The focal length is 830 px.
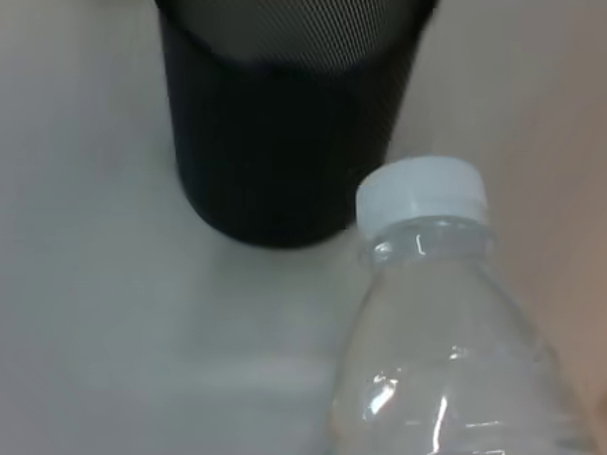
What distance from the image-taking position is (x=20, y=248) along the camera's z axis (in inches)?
11.87

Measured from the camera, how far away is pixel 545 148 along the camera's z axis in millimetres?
338

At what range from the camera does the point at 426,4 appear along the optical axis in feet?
0.763

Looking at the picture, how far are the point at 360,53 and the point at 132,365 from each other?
0.453 feet

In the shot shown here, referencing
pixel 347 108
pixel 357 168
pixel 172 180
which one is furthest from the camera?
pixel 172 180

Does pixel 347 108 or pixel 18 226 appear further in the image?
pixel 18 226

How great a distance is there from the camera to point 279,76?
22.0 cm

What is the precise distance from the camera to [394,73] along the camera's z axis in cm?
24.5

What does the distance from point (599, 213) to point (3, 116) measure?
0.233m

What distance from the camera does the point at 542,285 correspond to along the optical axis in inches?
12.24

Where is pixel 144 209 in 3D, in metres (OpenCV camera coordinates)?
(-0.060, -0.007, 0.313)

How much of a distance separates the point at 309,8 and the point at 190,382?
0.140m

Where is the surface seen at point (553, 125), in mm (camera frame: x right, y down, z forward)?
(100, -41, 343)

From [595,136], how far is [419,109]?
2.75 inches

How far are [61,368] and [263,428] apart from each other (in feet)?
0.236

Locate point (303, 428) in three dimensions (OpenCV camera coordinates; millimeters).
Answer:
(0, 67, 279)

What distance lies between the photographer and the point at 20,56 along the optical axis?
340 millimetres

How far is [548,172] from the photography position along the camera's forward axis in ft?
1.092

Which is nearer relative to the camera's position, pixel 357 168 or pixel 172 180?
pixel 357 168

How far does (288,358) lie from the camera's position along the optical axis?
0.290 meters

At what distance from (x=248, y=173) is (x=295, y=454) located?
0.308 ft

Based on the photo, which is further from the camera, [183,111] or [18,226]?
[18,226]

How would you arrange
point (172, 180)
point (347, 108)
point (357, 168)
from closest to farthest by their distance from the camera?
point (347, 108), point (357, 168), point (172, 180)
